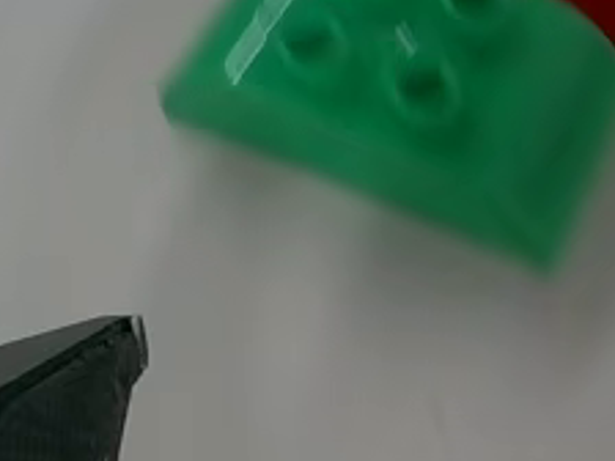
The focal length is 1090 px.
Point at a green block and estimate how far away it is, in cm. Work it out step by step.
Pixel: (432, 83)
Edge pixels: (227, 5), (605, 154)
Size in the image = √((605 - 227)² + (154 - 5)²) = 406 px
Actual size ≈ 6.0 cm
Depth = focal length · actual size / size in the image = 1090 · 6.0 / 406 = 16.1 cm
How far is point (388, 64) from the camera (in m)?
0.15
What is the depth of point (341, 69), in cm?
14.9
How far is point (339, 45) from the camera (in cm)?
14.9
